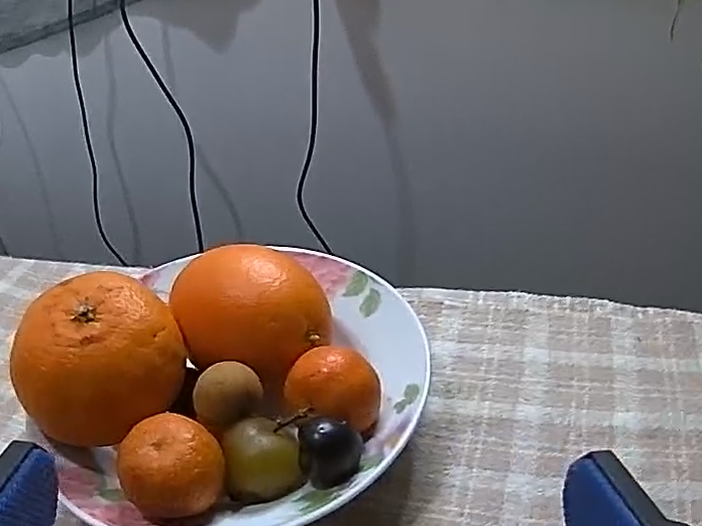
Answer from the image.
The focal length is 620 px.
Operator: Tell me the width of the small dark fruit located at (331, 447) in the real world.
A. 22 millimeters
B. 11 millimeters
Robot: A
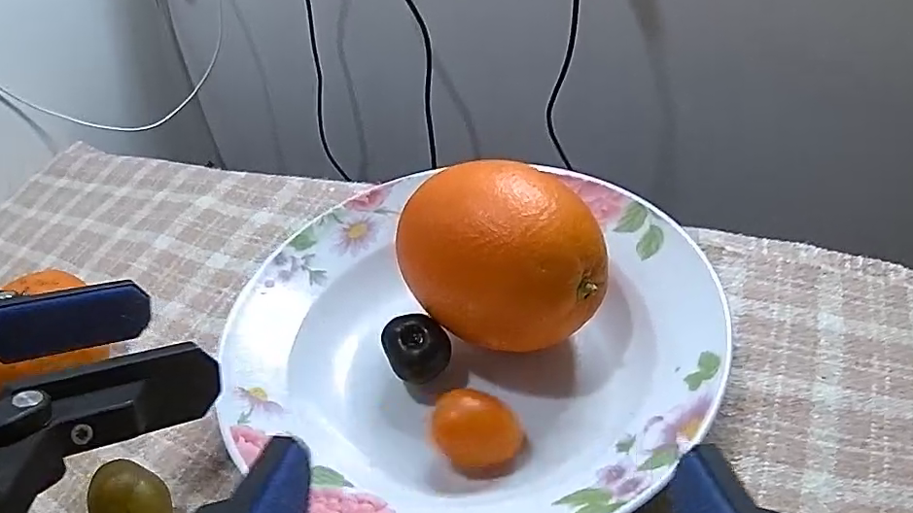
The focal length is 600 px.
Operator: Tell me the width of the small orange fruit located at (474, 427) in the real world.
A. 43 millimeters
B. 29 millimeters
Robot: B
